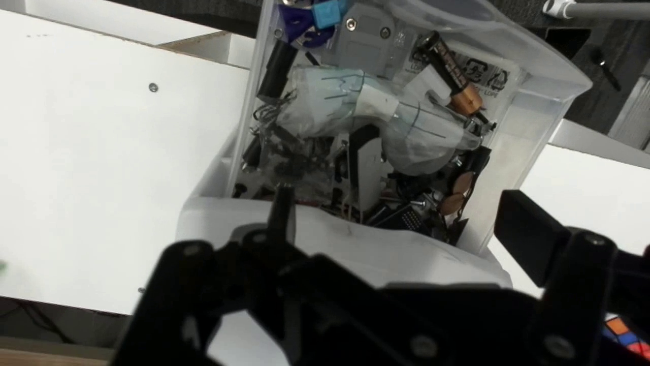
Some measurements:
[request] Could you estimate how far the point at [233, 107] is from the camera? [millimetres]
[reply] 329 mm or so.
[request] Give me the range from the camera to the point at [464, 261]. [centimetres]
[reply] Approximately 19.3 cm.
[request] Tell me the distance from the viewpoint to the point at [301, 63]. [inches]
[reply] I'd estimate 7.8 in.
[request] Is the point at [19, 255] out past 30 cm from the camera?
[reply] yes
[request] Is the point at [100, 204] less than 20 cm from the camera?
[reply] no
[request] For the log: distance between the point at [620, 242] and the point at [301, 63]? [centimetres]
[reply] Approximately 41.0 cm.
